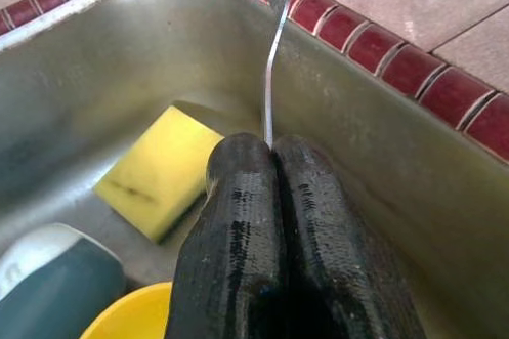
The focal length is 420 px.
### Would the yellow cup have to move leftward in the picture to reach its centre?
no

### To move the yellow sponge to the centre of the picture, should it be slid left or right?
right

